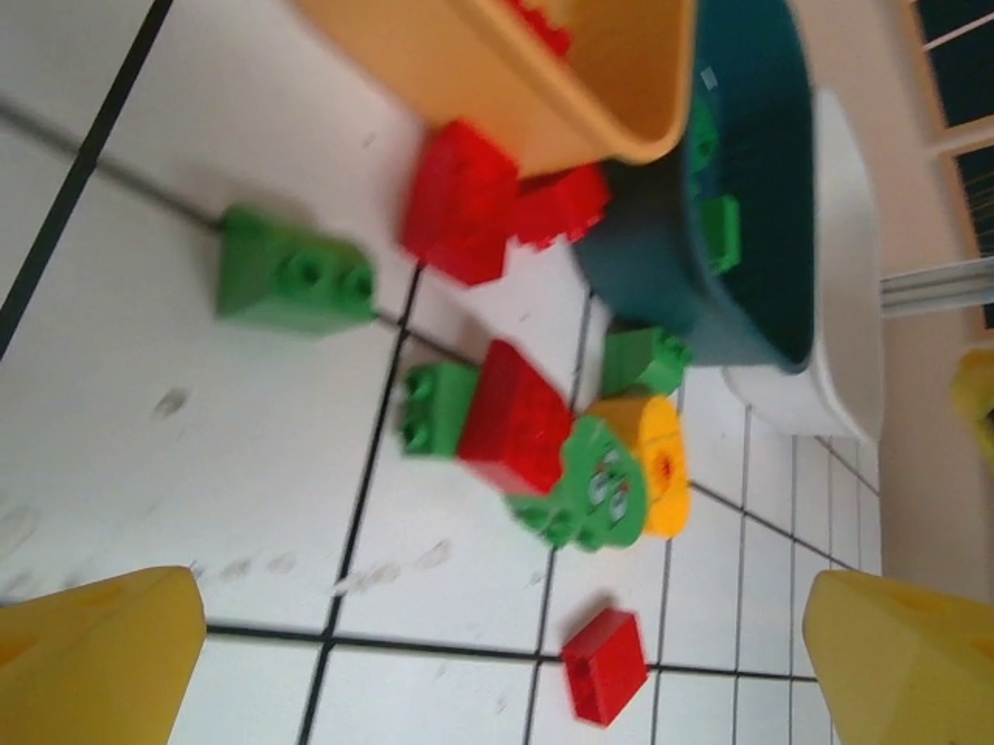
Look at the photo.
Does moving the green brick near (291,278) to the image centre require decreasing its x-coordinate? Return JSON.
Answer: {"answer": "no"}
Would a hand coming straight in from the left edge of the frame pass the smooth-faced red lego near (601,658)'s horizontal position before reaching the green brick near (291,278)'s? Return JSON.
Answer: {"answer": "no"}
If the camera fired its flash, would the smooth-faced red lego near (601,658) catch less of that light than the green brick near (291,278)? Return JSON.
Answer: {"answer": "yes"}
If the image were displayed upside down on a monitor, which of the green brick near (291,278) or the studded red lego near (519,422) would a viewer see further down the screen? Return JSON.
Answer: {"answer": "the green brick"}
